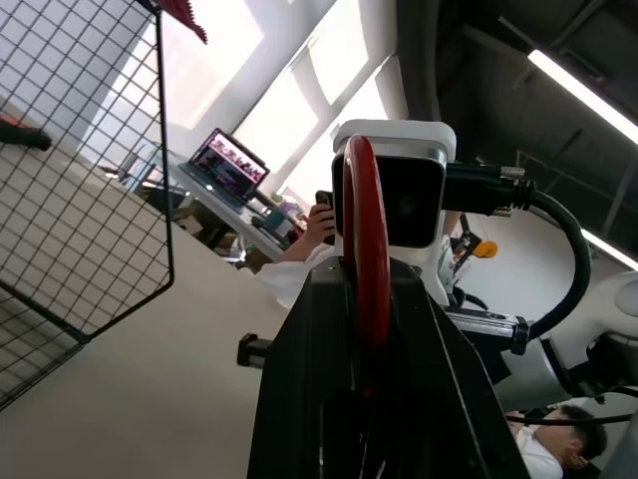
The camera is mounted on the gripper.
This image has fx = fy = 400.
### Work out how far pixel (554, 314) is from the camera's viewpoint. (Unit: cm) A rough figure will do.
18 cm

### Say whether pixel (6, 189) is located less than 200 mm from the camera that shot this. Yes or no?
no

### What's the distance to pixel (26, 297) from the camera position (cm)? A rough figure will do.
25 cm

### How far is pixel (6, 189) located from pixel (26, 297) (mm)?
165 mm

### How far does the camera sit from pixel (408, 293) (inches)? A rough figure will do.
3 in

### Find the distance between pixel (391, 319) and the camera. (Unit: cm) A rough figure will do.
7 cm

